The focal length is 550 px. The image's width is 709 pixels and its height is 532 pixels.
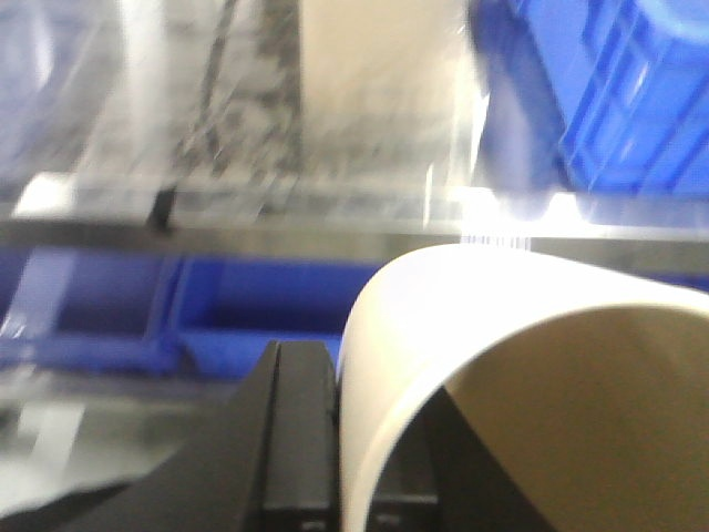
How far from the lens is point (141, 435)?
120.0 cm

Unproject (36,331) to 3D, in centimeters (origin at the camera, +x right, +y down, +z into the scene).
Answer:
(-50.8, 15.0, 90.1)

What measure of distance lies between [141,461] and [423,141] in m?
1.000

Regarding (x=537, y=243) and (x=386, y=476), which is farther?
(x=537, y=243)

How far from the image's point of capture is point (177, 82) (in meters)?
0.581

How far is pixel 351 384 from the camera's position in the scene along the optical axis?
0.097 metres

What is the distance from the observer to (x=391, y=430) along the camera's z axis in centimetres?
7.1

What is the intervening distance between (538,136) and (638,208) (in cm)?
11.5

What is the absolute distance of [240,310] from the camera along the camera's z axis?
93.3 centimetres

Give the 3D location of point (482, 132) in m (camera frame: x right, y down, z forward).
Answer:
(0.133, -0.105, 0.532)

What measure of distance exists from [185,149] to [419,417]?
481mm

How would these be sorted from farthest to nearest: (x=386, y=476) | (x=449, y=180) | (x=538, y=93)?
(x=538, y=93) > (x=449, y=180) > (x=386, y=476)

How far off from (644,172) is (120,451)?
1.154 m

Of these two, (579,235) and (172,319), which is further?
(172,319)

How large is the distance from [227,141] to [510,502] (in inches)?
19.57

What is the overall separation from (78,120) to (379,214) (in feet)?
1.055

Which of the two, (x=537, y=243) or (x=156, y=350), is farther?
(x=156, y=350)

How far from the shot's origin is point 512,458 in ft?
0.505

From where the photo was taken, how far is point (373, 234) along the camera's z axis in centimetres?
44.6

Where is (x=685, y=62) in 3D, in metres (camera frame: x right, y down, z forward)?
(0.217, -0.114, 0.354)

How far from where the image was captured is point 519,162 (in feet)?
1.658

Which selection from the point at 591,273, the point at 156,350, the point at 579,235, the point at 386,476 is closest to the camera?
the point at 386,476

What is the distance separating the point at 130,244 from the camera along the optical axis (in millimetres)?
466
